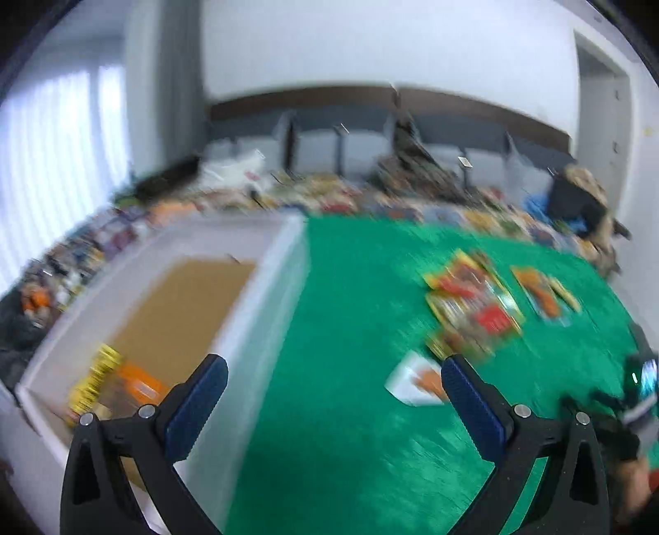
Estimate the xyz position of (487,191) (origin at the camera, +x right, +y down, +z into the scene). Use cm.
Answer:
(78.7, -46.9, 106.0)

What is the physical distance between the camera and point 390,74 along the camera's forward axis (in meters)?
1.09

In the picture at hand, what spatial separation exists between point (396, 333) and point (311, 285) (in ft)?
0.55

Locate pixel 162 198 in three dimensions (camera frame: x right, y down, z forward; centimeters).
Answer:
(-101.6, -51.0, 121.3)

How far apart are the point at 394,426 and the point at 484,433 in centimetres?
20.3

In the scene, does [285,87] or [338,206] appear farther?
[285,87]

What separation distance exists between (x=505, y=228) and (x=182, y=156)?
1.98 metres

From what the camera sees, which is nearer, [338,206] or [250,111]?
[338,206]

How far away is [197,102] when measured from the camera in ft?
4.24

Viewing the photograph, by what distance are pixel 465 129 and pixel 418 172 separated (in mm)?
473

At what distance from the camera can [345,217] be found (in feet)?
2.16

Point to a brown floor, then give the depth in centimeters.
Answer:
[189,302], 39.5 centimeters

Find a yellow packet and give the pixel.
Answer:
(97, 383)

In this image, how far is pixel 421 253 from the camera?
1.694ft

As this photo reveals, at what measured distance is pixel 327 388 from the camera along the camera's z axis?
0.28m

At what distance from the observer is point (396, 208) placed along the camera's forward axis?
0.92 metres

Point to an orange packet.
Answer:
[142, 385]

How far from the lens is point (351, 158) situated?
1193 mm

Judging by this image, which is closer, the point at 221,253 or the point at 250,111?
the point at 221,253

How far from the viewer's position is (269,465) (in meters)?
0.20
